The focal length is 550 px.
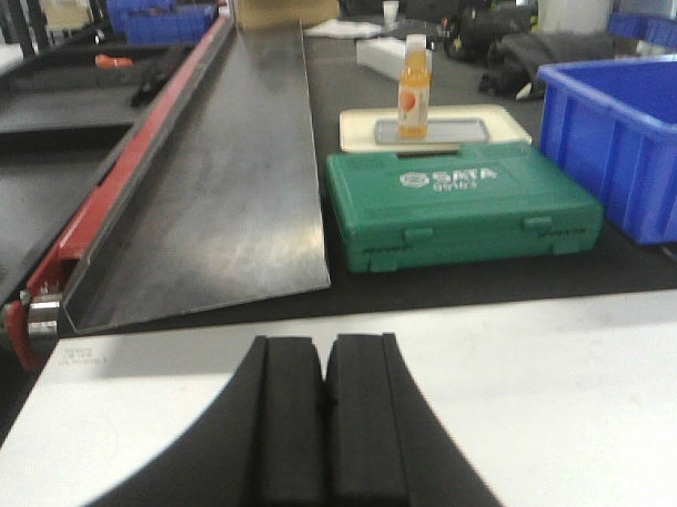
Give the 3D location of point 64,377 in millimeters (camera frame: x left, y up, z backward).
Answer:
(314, -143, -632)

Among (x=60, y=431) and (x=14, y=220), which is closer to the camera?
(x=60, y=431)

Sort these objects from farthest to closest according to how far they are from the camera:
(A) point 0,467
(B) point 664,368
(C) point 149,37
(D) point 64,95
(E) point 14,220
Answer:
(C) point 149,37
(D) point 64,95
(E) point 14,220
(B) point 664,368
(A) point 0,467

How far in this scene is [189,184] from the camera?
0.945 metres

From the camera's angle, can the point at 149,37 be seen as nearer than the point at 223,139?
No

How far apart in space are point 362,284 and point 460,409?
0.211m

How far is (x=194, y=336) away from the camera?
2.253ft

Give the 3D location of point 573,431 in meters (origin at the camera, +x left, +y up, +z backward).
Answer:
(-0.228, -0.173, -0.551)

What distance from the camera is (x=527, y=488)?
499 mm

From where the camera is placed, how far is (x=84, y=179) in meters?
1.293

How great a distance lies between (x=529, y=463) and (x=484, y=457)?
0.132 feet

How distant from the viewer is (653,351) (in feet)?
2.104

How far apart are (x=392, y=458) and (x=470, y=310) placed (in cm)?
65.4

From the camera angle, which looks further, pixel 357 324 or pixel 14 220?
pixel 14 220

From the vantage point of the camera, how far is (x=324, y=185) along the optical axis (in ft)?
2.855

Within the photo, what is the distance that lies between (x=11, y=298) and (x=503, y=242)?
26.21 inches

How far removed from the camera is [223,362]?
64.7 cm

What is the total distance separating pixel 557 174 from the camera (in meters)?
0.789

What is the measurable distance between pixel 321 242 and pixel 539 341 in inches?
11.32

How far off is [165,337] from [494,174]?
0.505 meters

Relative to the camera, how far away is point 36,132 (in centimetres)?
144.1

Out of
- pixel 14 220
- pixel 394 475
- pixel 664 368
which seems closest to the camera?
pixel 394 475

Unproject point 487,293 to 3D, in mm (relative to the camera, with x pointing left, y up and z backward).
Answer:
(-195, -52, -725)
